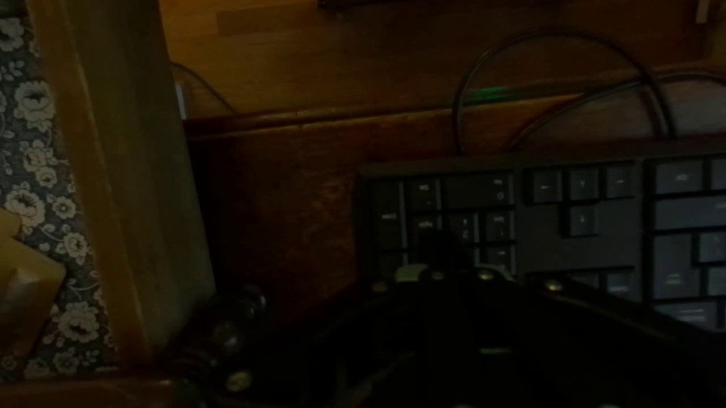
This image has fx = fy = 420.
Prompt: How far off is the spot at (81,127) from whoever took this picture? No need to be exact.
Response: Approximately 15 cm.

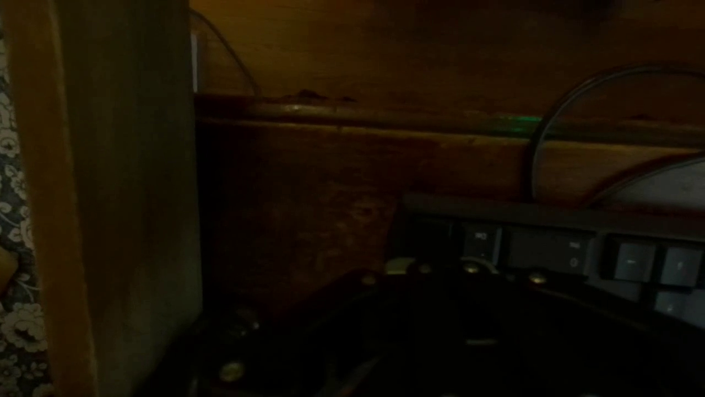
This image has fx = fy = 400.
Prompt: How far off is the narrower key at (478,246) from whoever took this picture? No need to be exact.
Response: Approximately 16 cm.

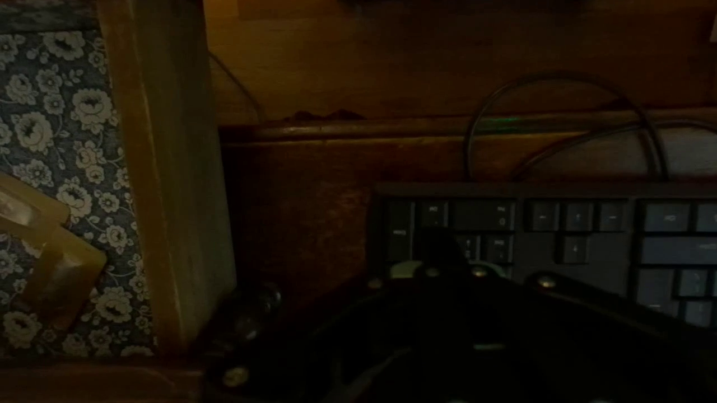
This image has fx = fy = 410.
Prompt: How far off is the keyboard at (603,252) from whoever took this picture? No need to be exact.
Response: Approximately 23 cm.

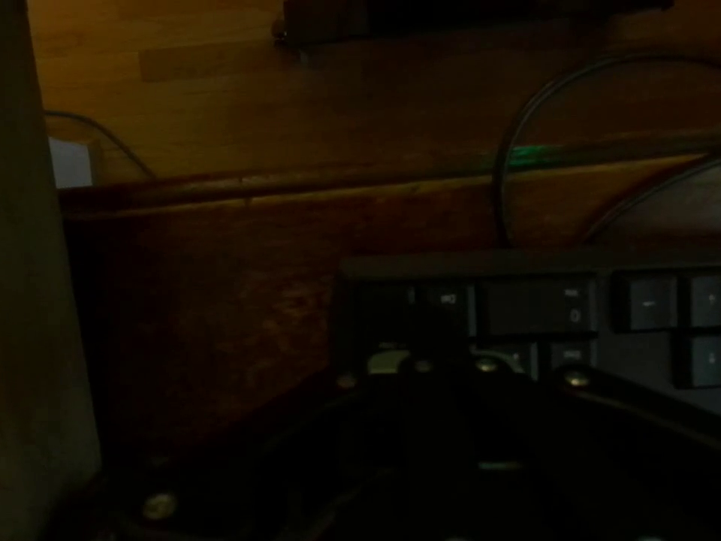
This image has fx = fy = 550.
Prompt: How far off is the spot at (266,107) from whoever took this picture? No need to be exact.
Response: Approximately 106 cm.

